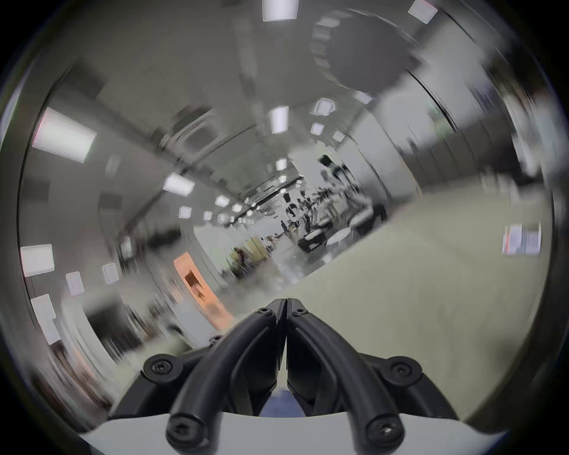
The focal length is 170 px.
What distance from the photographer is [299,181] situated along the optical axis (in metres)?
8.944

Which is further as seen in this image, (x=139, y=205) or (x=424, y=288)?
(x=139, y=205)

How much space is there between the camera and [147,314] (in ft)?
15.226

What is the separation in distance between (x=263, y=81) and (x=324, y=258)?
565.5cm

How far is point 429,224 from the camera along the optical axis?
609mm

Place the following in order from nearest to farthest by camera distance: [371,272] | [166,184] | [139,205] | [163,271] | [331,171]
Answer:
1. [371,272]
2. [331,171]
3. [166,184]
4. [139,205]
5. [163,271]

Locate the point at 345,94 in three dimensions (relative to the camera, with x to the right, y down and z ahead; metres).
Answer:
(3.202, -6.985, 6.605)

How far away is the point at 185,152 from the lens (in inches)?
115.01

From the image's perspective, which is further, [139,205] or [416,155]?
[139,205]

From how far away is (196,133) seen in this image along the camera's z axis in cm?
264.4

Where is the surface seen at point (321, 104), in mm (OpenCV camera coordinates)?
(1807, -6165, 6772)

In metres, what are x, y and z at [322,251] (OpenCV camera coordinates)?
(0.808, 0.505, 3.539)

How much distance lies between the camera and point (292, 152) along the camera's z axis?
20.841 ft

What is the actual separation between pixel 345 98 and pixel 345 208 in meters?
6.448

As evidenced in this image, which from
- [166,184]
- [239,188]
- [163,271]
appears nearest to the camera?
[166,184]

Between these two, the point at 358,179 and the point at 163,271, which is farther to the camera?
the point at 163,271

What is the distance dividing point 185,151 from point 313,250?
3.744 metres

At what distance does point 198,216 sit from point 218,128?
20.961 feet

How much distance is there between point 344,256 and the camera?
3.528ft

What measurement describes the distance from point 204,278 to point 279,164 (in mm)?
6635

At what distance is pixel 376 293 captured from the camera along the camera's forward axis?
19.74 inches

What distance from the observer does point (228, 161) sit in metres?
7.528

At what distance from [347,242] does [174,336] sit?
2198 millimetres
